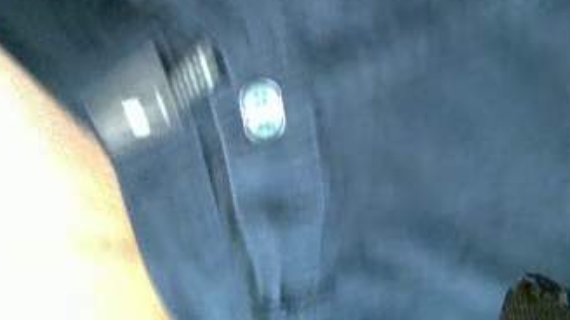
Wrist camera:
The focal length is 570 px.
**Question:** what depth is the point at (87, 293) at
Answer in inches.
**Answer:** 9.6 inches.

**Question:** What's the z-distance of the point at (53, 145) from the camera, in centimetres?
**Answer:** 20.4 centimetres.

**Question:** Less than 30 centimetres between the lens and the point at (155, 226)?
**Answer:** Yes.

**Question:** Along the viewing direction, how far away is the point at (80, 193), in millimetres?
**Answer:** 219 millimetres.

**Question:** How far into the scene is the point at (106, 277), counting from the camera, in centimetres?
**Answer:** 24.5 centimetres.

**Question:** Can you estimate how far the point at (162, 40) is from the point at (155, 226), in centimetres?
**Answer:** 8.2 centimetres.

